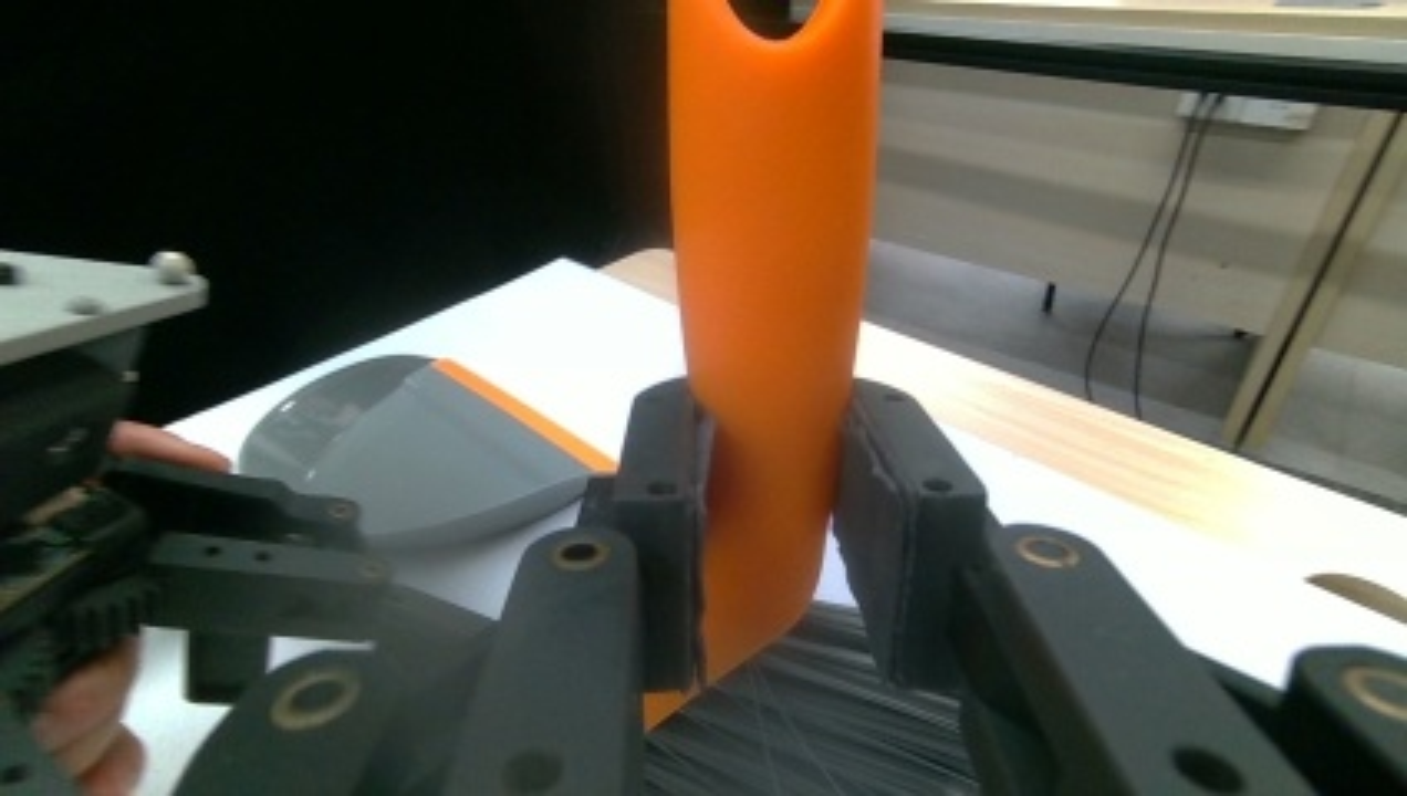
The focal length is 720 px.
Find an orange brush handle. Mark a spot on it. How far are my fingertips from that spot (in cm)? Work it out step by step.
Where the fingertips would meet: at (759, 438), depth ~ 11.2 cm
Orange brush handle: at (774, 101), depth ~ 7.6 cm
Forward = object depth - fingertip depth = 7.6 - 11.2 = -3.6 cm
Right of the fingertips ~ -0.1 cm
Down from the fingertips ~ -3.8 cm
Straight-line distance = sqrt(forward**2 + right**2 + down**2) = sqrt((-3.6)**2 + (-0.1)**2 + (-3.8)**2) = 5.2 cm
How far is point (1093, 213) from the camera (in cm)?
130.5
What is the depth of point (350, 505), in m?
0.185
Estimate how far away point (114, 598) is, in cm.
14.9
